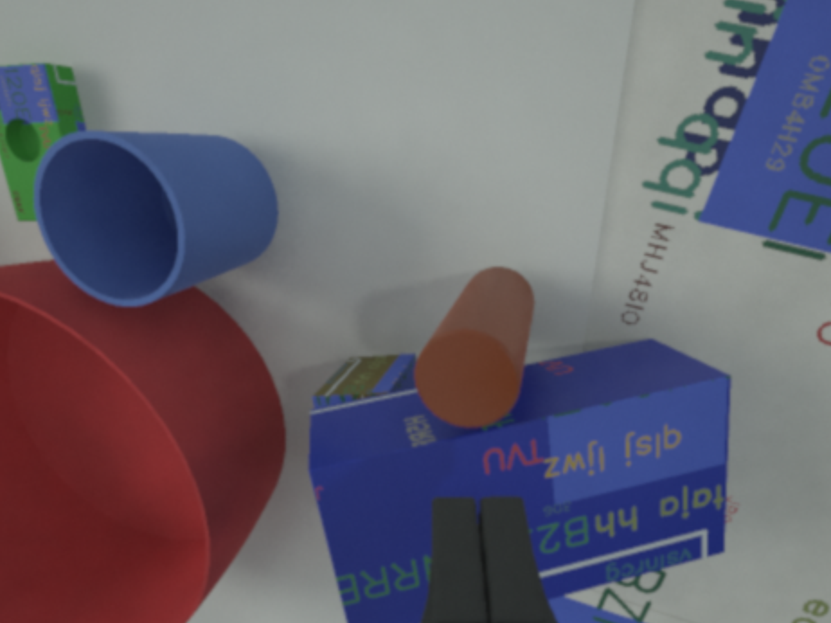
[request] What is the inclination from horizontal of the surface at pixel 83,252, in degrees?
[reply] 90
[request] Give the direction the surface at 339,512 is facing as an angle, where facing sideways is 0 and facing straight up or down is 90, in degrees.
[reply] 66
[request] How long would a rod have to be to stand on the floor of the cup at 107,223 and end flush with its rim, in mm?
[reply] 64
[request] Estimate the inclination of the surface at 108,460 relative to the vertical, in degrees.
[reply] 90
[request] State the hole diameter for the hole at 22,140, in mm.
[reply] 18
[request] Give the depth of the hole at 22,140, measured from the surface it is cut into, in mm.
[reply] 8
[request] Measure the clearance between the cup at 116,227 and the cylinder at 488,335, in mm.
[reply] 89
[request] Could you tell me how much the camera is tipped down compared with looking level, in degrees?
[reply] 68
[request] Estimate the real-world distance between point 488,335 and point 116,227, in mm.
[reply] 169
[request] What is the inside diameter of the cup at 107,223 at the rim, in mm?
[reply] 54
